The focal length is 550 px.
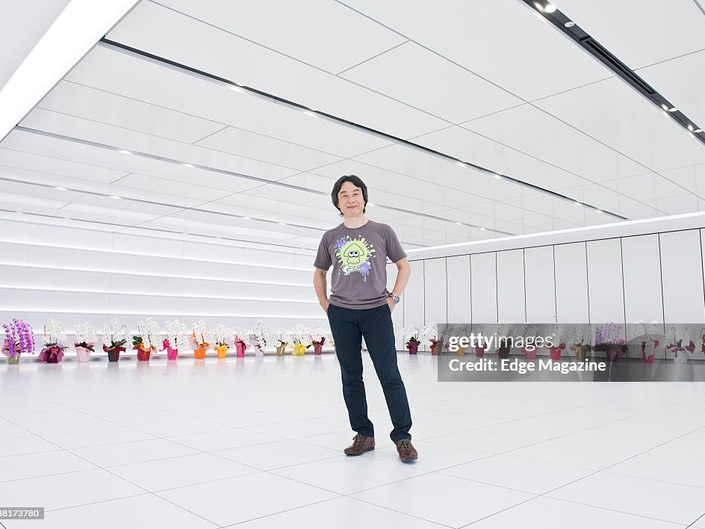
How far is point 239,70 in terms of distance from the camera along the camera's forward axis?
16.7 ft

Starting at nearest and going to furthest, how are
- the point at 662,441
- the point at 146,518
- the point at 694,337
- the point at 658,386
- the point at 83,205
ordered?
the point at 146,518, the point at 662,441, the point at 658,386, the point at 83,205, the point at 694,337

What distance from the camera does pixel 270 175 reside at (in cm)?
875

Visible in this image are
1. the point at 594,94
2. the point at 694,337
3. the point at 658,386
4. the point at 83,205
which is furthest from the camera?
the point at 694,337

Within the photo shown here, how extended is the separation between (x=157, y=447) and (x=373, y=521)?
6.14 feet

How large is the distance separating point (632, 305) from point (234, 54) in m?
13.1

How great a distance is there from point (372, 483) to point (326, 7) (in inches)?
130

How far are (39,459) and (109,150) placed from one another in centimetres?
546

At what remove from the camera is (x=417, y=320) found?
19.3 m

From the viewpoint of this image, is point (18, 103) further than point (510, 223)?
No

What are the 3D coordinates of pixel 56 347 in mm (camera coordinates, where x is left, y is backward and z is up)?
(6308, -11842, -1759)

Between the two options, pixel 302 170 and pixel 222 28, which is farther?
pixel 302 170

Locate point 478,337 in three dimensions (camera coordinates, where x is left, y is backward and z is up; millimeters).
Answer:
(-3875, -16851, -2241)

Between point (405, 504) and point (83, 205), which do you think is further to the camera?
point (83, 205)

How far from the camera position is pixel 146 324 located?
44.0 feet

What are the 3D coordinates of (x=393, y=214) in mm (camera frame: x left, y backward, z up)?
(-865, -11642, 1069)

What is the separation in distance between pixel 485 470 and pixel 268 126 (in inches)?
192

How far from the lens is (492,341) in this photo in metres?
17.2

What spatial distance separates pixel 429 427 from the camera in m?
4.25

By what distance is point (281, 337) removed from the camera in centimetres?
1604

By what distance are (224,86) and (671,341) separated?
12.9 m

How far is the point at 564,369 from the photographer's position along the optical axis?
38.0 feet

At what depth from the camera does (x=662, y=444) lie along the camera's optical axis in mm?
3540
